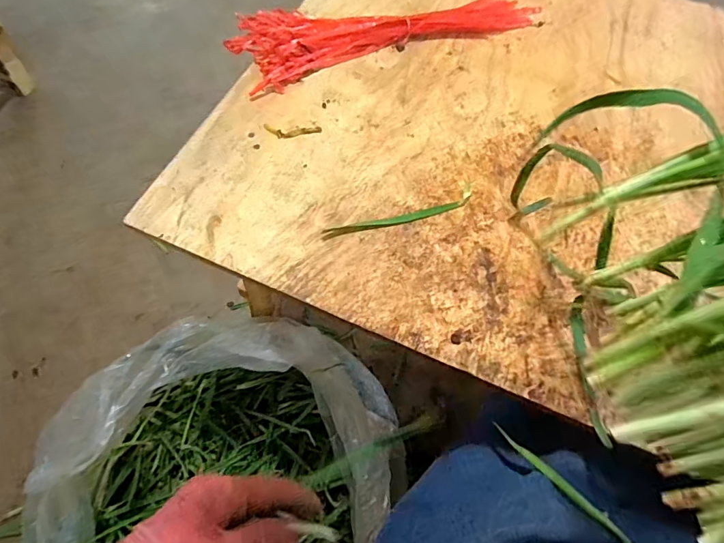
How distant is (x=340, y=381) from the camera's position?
50.8 cm

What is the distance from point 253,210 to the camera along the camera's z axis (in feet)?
1.317

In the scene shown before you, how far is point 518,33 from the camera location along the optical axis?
545 millimetres

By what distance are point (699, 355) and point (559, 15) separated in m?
0.538

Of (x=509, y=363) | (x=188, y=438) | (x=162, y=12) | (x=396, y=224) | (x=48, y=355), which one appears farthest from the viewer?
(x=162, y=12)

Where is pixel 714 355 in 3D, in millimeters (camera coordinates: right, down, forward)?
(134, 32, 181)

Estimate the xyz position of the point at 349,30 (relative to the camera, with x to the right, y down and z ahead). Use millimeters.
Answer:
(-15, -283, 501)

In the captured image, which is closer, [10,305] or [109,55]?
[10,305]

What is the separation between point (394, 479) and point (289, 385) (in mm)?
197

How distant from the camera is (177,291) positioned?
2.889 ft

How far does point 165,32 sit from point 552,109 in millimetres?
1273

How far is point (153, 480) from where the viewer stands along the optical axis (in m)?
0.647

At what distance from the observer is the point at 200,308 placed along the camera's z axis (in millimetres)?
889

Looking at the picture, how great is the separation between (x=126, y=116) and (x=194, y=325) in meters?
0.805

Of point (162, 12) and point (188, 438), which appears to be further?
point (162, 12)

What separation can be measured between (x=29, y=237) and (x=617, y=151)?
1.092 metres

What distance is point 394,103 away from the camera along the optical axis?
47.5cm

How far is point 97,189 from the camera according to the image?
0.951 m

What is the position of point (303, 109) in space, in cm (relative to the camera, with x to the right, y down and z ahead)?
(-6.3, -17.3, 45.8)

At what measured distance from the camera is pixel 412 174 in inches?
17.12

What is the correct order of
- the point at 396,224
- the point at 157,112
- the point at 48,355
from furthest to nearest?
the point at 157,112 → the point at 48,355 → the point at 396,224

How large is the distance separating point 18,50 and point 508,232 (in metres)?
1.256

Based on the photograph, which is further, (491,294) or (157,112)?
(157,112)
